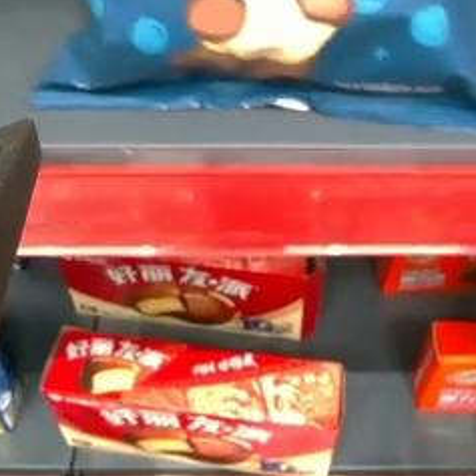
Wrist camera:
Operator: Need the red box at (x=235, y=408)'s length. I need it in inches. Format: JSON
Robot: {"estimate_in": 8.7}
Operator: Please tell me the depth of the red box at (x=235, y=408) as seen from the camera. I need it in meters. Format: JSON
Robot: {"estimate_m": 0.470}
